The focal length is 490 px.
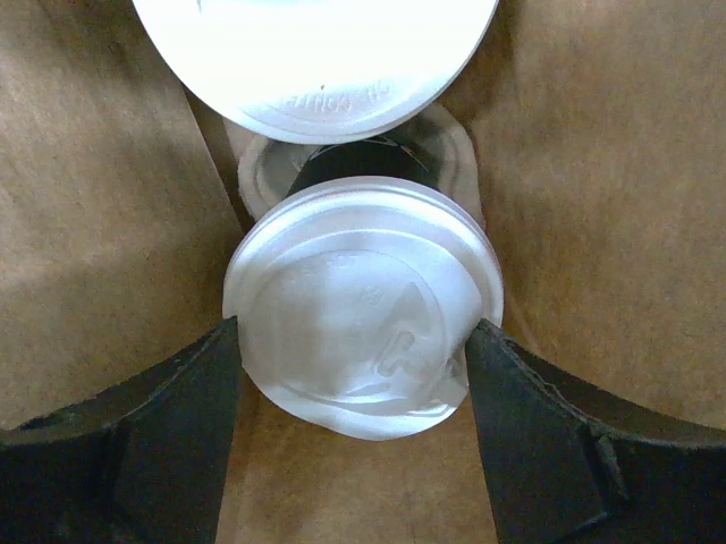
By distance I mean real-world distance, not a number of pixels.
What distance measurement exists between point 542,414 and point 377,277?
0.062 m

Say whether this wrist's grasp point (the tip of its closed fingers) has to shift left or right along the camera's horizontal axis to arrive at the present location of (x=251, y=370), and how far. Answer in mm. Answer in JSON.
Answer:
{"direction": "left", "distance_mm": 32}

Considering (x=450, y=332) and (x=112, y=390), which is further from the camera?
(x=450, y=332)

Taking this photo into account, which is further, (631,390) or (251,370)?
(251,370)

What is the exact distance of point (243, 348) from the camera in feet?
0.481

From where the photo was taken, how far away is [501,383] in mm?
111

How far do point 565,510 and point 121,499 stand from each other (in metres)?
0.068

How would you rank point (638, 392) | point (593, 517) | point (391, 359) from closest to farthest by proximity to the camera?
point (593, 517), point (638, 392), point (391, 359)

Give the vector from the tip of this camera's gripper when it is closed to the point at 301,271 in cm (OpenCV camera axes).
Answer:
(-1.5, -1.7, -1.3)

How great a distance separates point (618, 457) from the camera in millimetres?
62

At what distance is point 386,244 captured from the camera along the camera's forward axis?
13.2cm

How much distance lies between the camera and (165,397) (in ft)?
0.284

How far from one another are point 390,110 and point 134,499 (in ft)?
0.370

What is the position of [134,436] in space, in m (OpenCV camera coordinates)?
(-0.035, 0.025, 0.074)

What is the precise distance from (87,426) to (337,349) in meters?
0.082

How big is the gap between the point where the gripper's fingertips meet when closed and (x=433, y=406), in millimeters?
34

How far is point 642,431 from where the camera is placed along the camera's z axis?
0.218 ft

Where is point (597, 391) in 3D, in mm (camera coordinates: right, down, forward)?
(43, 22, 89)

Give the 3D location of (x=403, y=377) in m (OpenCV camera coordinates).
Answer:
(0.012, 0.032, 0.148)

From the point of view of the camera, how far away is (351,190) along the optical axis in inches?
5.15

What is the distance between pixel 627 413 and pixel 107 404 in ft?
0.283

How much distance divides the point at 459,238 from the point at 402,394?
5.2 cm

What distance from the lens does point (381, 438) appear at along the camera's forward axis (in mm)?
157

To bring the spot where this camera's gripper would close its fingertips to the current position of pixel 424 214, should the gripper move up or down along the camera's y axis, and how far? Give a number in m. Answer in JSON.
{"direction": "up", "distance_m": 0.032}

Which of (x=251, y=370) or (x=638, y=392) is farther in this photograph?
(x=251, y=370)

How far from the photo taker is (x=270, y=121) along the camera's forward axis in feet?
0.467

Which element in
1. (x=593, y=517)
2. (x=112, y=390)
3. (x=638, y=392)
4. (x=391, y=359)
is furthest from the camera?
(x=391, y=359)
